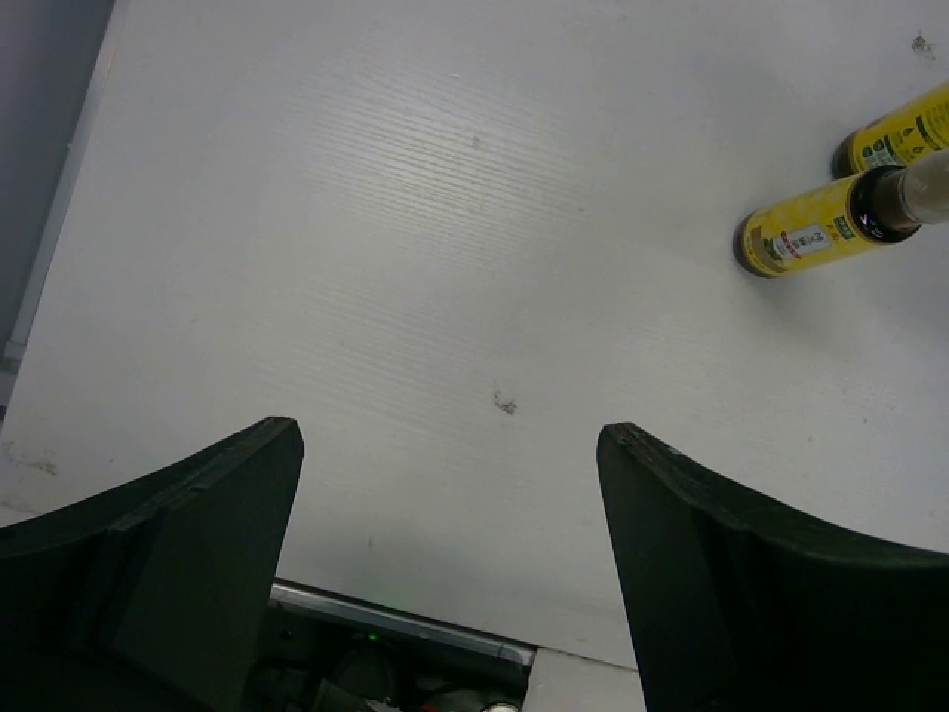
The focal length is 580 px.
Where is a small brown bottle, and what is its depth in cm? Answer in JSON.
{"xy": [875, 208], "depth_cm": 25.1}
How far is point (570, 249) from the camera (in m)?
0.354
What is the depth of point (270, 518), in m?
0.126
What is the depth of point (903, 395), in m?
0.369
